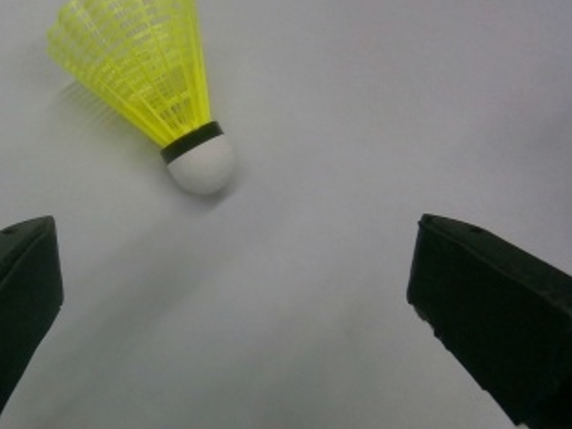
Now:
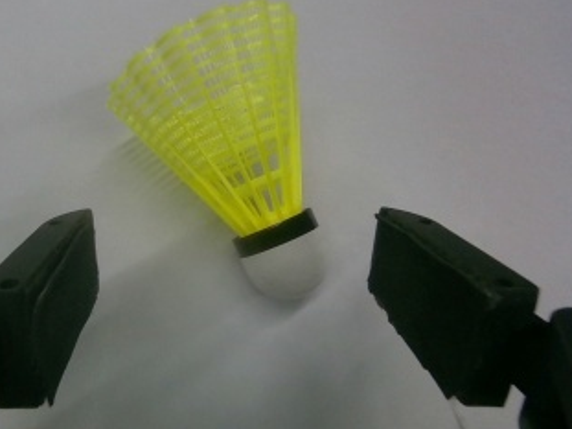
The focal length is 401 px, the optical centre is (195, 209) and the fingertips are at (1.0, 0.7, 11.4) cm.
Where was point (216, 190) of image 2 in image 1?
[141, 113]
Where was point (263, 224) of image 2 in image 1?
[179, 134]
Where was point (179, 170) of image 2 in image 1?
[111, 100]
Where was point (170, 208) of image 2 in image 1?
[109, 137]
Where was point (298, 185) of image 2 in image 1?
[205, 102]
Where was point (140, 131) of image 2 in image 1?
[76, 71]
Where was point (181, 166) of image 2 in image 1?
[111, 96]
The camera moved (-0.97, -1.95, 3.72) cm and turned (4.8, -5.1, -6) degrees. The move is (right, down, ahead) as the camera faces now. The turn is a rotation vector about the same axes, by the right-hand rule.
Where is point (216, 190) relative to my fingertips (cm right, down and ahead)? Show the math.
Match in image 1: (141, 113)
Lens distortion: small
With the camera's turn undone = (141, 113) rotated by (-4.8, 5.1, 6) degrees = (186, 145)
Parallax in y = 145 - 190 = -45 px
Pixels from centre = 145 - 209 = -64 px
Depth = (focal length * move down - pixels from centre * move ahead) / parallax = (401 * (-1.95) - (-64) * 3.72) / (-45) = (-781.95 - (-238.08)) / (-45) = -543.87 / (-45) = 12.1 cm
Right of the camera = (x - centre x) * depth / focal length = (216 - 195) * 12.1 / 401 = 0.6 cm
Down from the camera = (y - centre y) * depth / focal length = (190 - 209) * 12.1 / 401 = -0.6 cm
From the fingertips = (right, down, depth) - fingertips = (0.6, -0.6, 12.1) - (1.0, 0.7, 11.4) = (-0.4, -1.3, 0.7) cm
Would closing now pinch that exact spot? maybe
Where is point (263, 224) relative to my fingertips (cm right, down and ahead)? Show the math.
Match in image 1: (179, 134)
Lens distortion: small
With the camera's turn undone = (179, 134) rotated by (-4.8, 5.1, 6) degrees = (221, 169)
Parallax in y = 169 - 224 = -55 px
Pixels from centre = 169 - 209 = -40 px
Depth = (focal length * move down - pixels from centre * move ahead) / parallax = (401 * (-1.95) - (-40) * 3.72) / (-55) = (-781.95 - (-148.8)) / (-55) = -633.15 / (-55) = 11.5 cm
Right of the camera = (x - centre x) * depth / focal length = (263 - 195) * 11.5 / 401 = 2.0 cm
Down from the camera = (y - centre y) * depth / focal length = (224 - 209) * 11.5 / 401 = 0.4 cm
From the fingertips = (right, down, depth) - fingertips = (2.0, 0.4, 11.5) - (1.0, 0.7, 11.4) = (1.0, -0.3, 0.1) cm
Would closing now pinch that exact spot? yes
